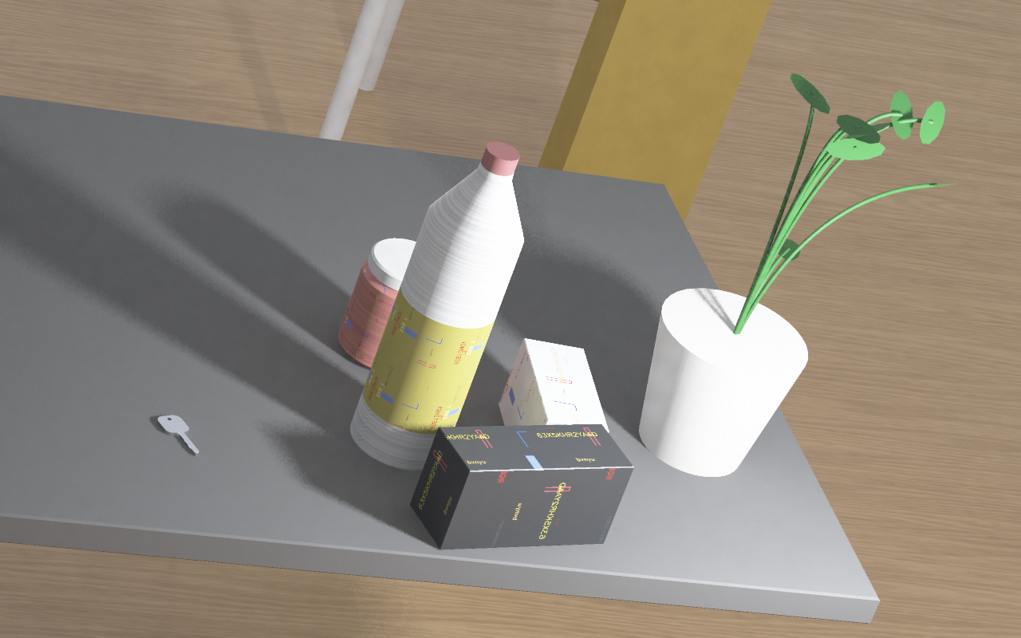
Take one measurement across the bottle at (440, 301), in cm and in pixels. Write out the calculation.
Physical span ≈ 8.8 cm
Edge pixels: (399, 287), (494, 321)
Span in the image = √((494 − 399)² + (321 − 287)²) = 101 px
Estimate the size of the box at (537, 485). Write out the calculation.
Physical span ≈ 18.6 cm
Edge pixels: (415, 488), (626, 484)
Span in the image = √((626 − 415)² + (488 − 484)²) = 211 px
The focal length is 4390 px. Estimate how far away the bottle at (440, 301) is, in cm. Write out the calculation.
Distance from the camera = focal length × physical span ÷ span in the image = 4390 × 8.8 ÷ 101 = 382.5 cm
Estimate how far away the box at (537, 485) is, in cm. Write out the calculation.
Distance from the camera = focal length × physical span ÷ span in the image = 4390 × 18.6 ÷ 211 = 387.0 cm
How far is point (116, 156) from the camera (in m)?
4.183
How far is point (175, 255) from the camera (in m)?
4.066
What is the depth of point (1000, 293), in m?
6.086
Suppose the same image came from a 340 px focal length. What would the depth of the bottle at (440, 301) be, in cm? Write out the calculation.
Distance from the camera = focal length × physical span ÷ span in the image = 340 × 8.8 ÷ 101 = 29.6 cm
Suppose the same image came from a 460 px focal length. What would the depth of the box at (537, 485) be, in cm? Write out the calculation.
Distance from the camera = focal length × physical span ÷ span in the image = 460 × 18.6 ÷ 211 = 40.5 cm
